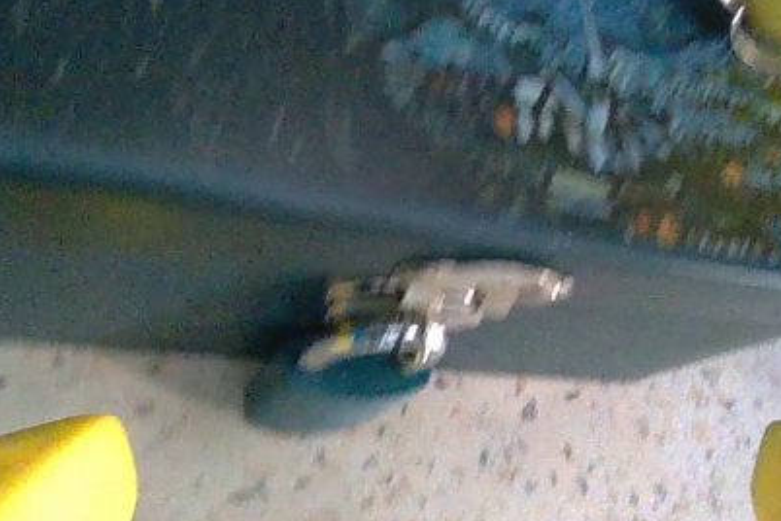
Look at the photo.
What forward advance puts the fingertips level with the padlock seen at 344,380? 2.2 centimetres.
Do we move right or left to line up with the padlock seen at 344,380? Left.
